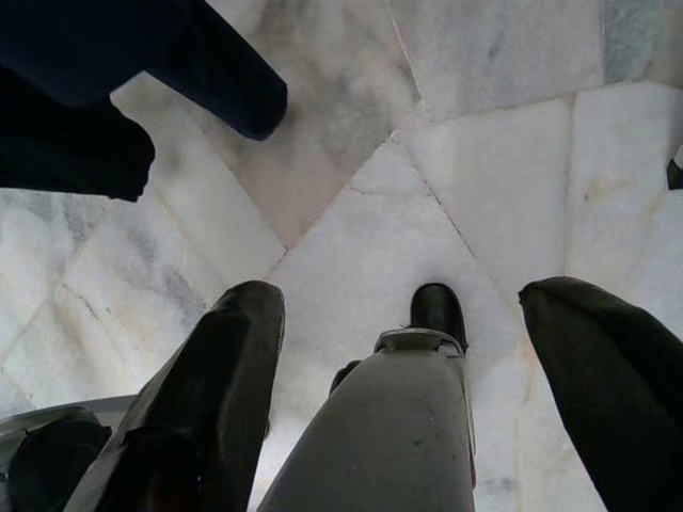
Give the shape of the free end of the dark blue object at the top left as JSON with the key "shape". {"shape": "rounded"}
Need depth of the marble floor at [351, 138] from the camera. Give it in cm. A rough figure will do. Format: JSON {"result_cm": 63}
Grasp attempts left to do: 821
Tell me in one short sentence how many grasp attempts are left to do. There are 821 grasp attempts left to do.
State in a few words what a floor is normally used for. walking or standing on
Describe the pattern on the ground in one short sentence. It is pale stone with grey and brownish veins and thin lines where the slabs meet.
